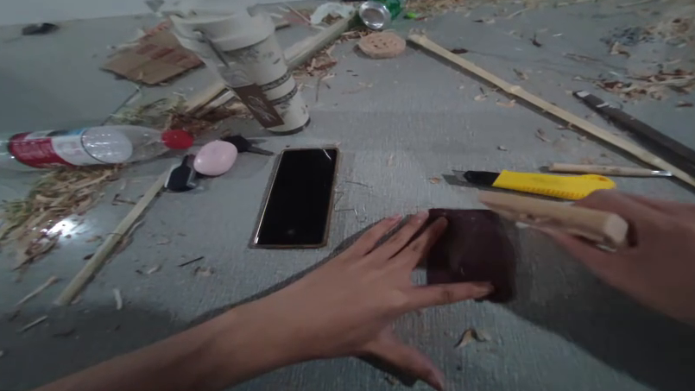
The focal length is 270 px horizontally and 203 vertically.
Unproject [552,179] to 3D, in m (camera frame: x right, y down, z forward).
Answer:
(0.217, -0.022, 0.261)

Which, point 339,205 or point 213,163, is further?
point 213,163

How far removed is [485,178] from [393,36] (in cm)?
41.8

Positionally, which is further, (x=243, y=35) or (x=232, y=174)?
(x=232, y=174)

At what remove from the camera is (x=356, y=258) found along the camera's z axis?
0.25 metres

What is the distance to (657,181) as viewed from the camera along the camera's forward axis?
10.12 inches

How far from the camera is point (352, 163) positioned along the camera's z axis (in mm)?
346

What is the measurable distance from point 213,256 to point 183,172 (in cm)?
15.0

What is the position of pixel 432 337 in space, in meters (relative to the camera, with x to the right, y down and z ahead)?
(0.072, 0.158, 0.232)

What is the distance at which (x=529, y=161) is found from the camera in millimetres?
298

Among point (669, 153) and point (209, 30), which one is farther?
point (669, 153)

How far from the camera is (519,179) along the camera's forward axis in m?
0.27

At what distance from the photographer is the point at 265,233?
311mm

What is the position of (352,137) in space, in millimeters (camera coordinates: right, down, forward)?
(8, -106, 370)

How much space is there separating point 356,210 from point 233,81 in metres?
0.21

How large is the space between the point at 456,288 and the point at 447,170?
16.9 centimetres

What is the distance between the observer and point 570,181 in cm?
25.7

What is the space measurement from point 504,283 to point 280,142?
1.139 ft

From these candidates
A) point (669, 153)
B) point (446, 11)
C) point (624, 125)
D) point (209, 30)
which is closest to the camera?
point (209, 30)

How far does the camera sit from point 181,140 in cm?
38.1

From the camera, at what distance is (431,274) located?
0.26 m

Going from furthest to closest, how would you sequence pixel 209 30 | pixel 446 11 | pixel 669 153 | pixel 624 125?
1. pixel 446 11
2. pixel 624 125
3. pixel 669 153
4. pixel 209 30

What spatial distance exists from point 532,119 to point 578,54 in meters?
0.22
